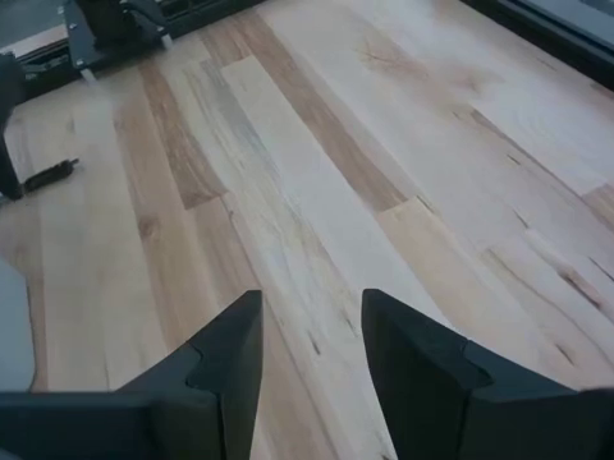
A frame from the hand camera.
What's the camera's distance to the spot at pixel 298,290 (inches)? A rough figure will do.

11 in.

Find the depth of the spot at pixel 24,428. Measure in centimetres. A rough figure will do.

3 cm.

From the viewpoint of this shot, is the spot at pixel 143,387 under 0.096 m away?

Yes.

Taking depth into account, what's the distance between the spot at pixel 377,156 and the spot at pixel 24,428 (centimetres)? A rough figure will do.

34 cm.

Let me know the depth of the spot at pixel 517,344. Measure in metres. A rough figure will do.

0.25 m.

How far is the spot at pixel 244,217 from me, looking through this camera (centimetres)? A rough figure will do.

34 cm.

